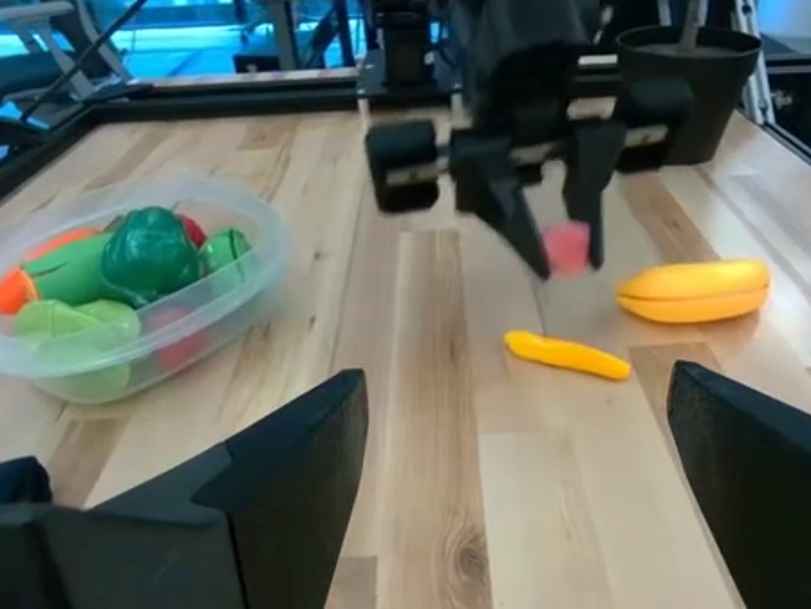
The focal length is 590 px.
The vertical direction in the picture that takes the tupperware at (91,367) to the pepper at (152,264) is up.
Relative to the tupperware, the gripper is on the right.
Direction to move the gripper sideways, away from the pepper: right.
